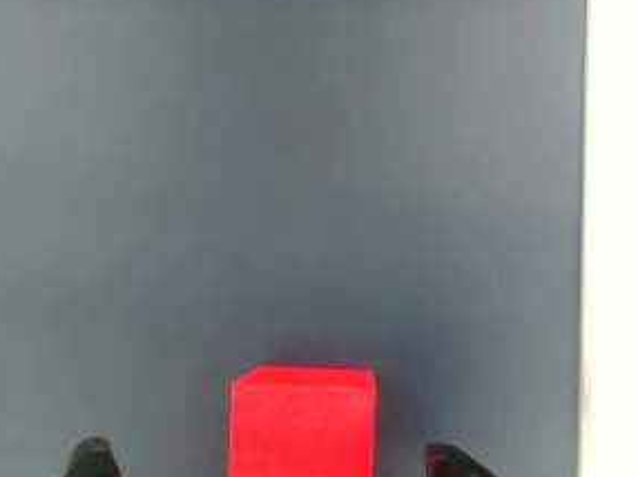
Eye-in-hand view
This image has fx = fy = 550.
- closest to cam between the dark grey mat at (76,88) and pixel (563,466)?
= pixel (563,466)
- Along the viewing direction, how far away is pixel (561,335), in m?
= 0.185
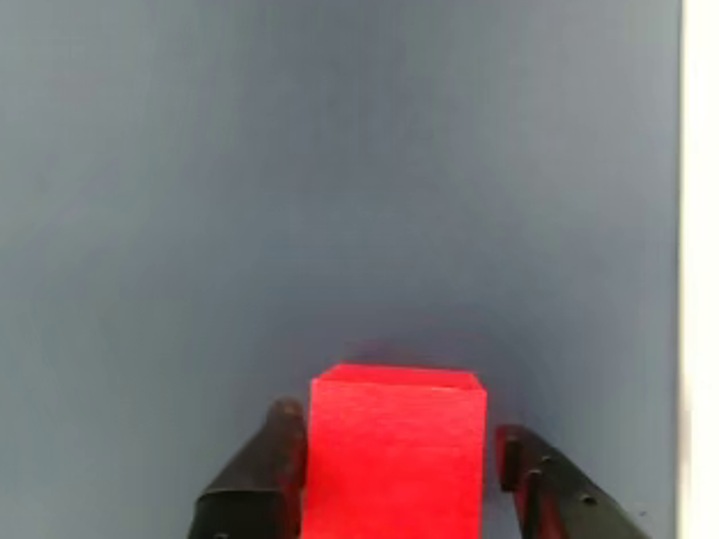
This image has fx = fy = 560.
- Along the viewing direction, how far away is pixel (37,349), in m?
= 0.177
